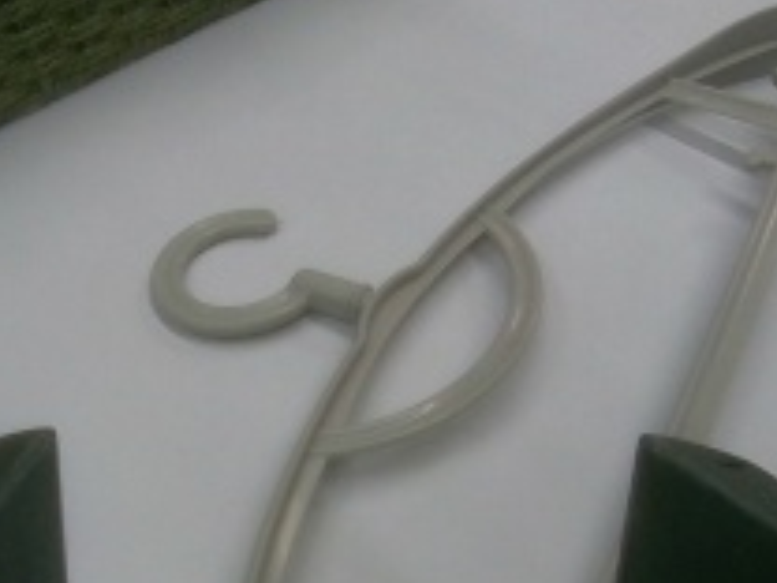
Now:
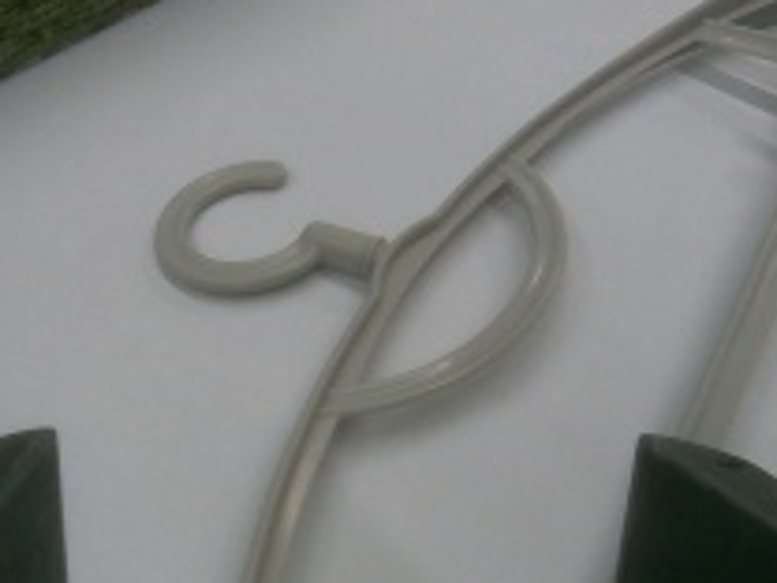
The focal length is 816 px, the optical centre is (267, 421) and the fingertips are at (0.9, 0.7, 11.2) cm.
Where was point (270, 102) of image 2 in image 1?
[261, 152]
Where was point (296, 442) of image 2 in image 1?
[288, 481]
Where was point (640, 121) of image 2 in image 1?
[612, 173]
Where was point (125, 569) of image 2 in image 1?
out of view
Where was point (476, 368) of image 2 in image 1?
[459, 409]
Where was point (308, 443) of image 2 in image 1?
[299, 482]
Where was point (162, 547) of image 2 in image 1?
[158, 581]
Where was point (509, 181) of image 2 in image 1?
[489, 230]
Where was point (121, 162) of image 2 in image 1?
[117, 208]
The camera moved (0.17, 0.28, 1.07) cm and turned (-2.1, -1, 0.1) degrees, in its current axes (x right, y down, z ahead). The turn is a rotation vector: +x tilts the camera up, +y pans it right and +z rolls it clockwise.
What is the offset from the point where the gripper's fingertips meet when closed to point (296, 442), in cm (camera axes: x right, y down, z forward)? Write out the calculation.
Same point in image 1: (288, 481)
Lens distortion: small
With the camera's turn undone = (288, 481) rotated by (2.1, 1, -0.1) degrees = (302, 451)
Shift in y = 451 - 442 = 9 px, too small to triangulate
Depth ≈ 21.7 cm
Right of the camera = (x - centre x) · depth / focal length = (296 - 267) · 21.7 / 816 = 0.8 cm
Down from the camera = (y - centre y) · depth / focal length = (442 - 421) · 21.7 / 816 = 0.6 cm
Offset = (right, down, depth) - fingertips = (0.8, 0.6, 21.7) - (0.9, 0.7, 11.2) = (-0.1, -0.1, 10.5) cm
Would closing now pinch that exact spot? no
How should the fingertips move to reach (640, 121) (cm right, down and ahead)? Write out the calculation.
Same point in image 1: (612, 173)
Lens distortion: small, but there's too little parallax to triangulate reliably
Depth ≈ 29.1 cm
Right of the camera = (x - centre x) · depth / focal length = (640 - 267) · 29.1 / 816 = 13.3 cm
Down from the camera = (y - centre y) · depth / focal length = (121 - 421) · 29.1 / 816 = -10.7 cm
Offset = (right, down, depth) - fingertips = (13.3, -10.7, 29.1) - (0.9, 0.7, 11.2) = (12.4, -11.4, 17.9) cm
Would closing now pinch that exact spot? no
